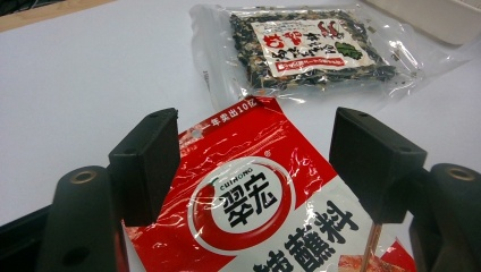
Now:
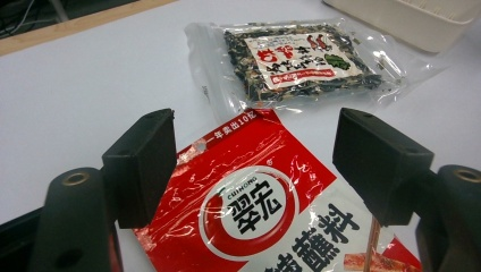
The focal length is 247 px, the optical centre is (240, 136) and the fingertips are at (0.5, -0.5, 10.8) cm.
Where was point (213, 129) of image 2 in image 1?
[210, 116]
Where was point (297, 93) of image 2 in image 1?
[303, 82]
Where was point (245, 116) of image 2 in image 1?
[245, 103]
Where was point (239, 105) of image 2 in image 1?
[240, 93]
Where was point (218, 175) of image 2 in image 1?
[212, 164]
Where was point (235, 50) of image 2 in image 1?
[240, 34]
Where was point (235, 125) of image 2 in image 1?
[233, 112]
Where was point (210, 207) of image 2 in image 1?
[201, 197]
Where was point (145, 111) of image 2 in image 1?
[145, 99]
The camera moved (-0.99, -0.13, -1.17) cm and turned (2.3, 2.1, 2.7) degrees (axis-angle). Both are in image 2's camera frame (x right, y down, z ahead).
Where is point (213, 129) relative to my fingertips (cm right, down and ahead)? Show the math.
Same point in image 1: (210, 116)
Lens distortion: small
Without the rotation = (210, 116) rotated by (-2.3, -2.1, -2.7) degrees = (200, 128)
Disparity in x = 200 − 213 = -13 px
Pixels from centre = 200 − 240 = -40 px
Depth = (focal length × move right − pixels from centre × move ahead) / disparity = (247 × (-0.99) − (-40) × (-1.17)) / (-13) = (-244.53 − 46.8) / (-13) = -291.33 / (-13) = 22.4 cm
Right of the camera = (x − centre x) × depth / focal length = (213 − 240) × 22.4 / 247 = -2.4 cm
Down from the camera = (y − centre y) × depth / focal length = (129 − 136) × 22.4 / 247 = -0.6 cm
From the fingertips = (right, down, depth) − fingertips = (-2.4, -0.6, 22.4) − (0.5, -0.5, 10.8) = (-2.9, -0.1, 11.6) cm
Between the fingers? no
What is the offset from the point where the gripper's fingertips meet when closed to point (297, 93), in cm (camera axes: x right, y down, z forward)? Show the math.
Same point in image 1: (303, 82)
Lens distortion: small
Without the rotation = (303, 82) rotated by (-2.3, -2.1, -2.7) degrees = (291, 90)
Disparity in x = 291 − 297 = -6 px, too small to triangulate
Depth by eye ≈ 26.5 cm
Right of the camera = (x − centre x) × depth / focal length = (297 − 240) × 26.5 / 247 = 6.1 cm
Down from the camera = (y − centre y) × depth / focal length = (93 − 136) × 26.5 / 247 = -4.6 cm
From the fingertips = (right, down, depth) − fingertips = (6.1, -4.6, 26.5) − (0.5, -0.5, 10.8) = (5.6, -4.1, 15.7) cm
Between the fingers? no
